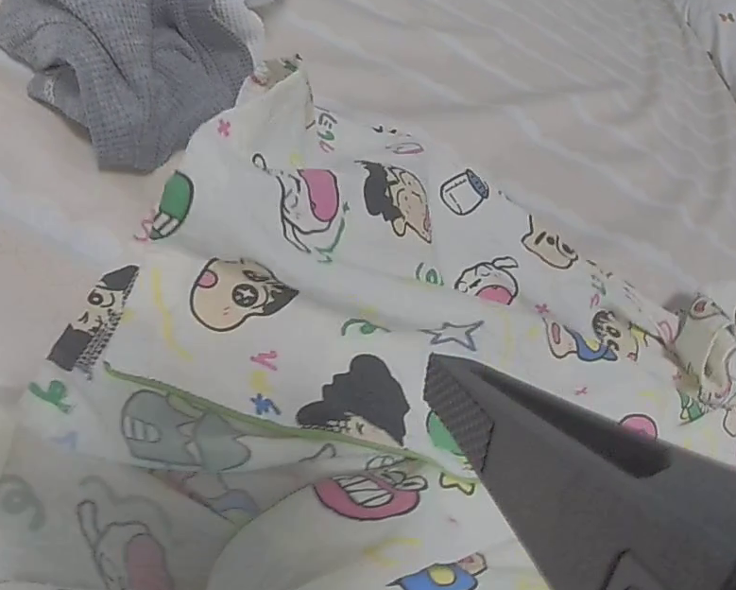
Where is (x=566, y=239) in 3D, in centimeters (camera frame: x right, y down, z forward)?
(14.1, -3.2, 36.0)

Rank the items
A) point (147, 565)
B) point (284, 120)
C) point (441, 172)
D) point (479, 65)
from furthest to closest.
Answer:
1. point (479, 65)
2. point (441, 172)
3. point (284, 120)
4. point (147, 565)

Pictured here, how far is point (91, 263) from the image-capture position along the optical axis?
183 millimetres

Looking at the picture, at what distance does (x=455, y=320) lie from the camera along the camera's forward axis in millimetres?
241

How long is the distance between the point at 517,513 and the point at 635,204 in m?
0.424

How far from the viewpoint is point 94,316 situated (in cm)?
17.6

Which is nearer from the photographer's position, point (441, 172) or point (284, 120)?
point (284, 120)

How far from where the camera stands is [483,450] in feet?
0.317

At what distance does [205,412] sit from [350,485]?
0.060 metres

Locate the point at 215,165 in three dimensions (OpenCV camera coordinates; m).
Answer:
(-0.057, -0.048, 0.179)

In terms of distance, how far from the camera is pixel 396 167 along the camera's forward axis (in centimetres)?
25.5

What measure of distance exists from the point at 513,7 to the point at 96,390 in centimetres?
58.8

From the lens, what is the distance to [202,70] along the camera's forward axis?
0.731 feet

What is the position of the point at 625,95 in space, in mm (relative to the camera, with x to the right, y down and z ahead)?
(323, -209, 561)

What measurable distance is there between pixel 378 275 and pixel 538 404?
0.140 meters

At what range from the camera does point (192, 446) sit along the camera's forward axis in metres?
0.178

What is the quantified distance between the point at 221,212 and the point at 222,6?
115 mm

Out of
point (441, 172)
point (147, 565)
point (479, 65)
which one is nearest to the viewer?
point (147, 565)

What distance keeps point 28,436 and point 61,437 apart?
0.039ft

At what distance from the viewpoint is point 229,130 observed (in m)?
0.184

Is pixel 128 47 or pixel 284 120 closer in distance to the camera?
pixel 128 47

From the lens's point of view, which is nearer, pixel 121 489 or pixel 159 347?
pixel 121 489

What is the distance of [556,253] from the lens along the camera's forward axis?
12.44 inches
